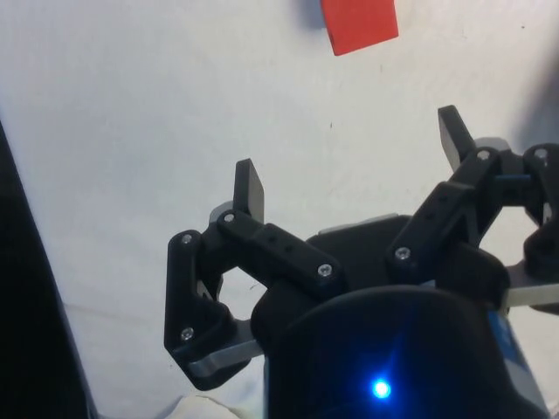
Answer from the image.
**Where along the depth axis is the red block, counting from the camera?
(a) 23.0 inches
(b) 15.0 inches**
(b)

